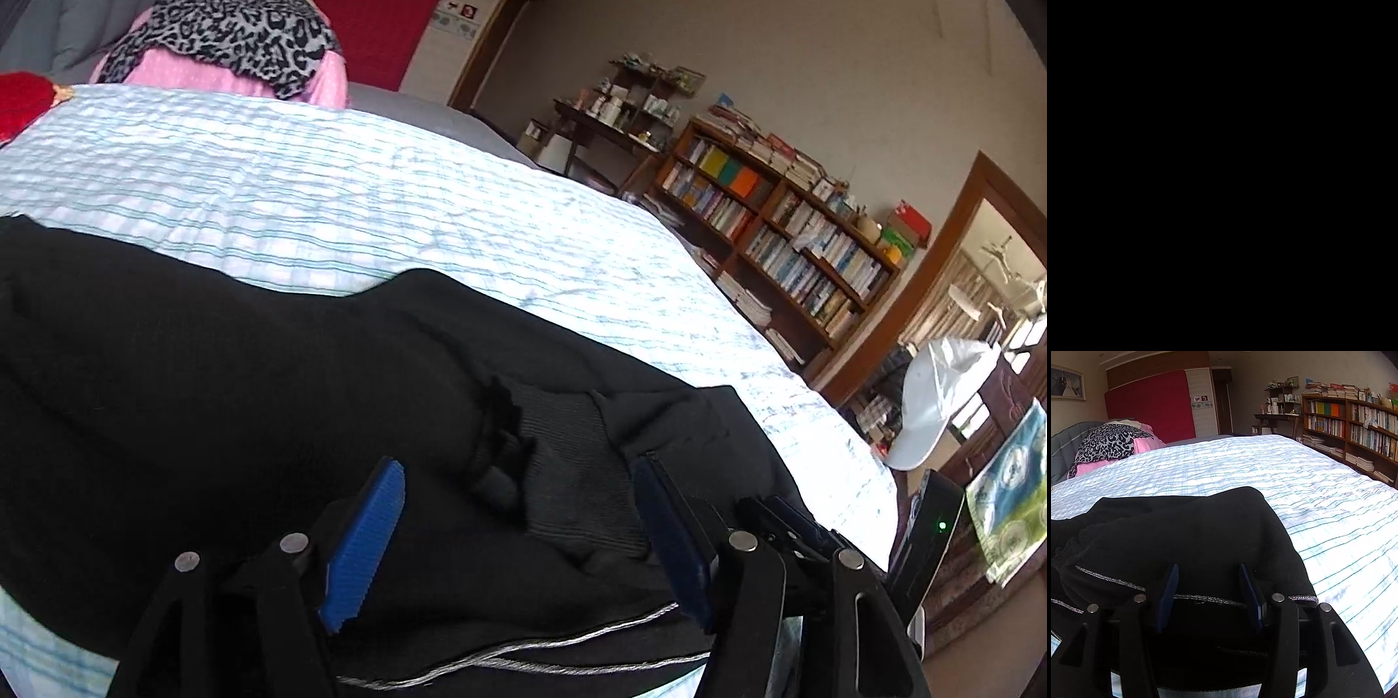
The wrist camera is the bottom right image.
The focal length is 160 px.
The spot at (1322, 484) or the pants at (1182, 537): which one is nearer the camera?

The pants at (1182, 537)

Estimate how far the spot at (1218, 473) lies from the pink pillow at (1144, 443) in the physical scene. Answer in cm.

90.8 cm

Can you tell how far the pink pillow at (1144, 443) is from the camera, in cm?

94.5 cm

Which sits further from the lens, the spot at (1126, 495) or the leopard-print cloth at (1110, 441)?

The leopard-print cloth at (1110, 441)

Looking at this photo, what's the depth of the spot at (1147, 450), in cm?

96.4 cm

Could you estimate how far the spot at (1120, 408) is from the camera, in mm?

2257 mm

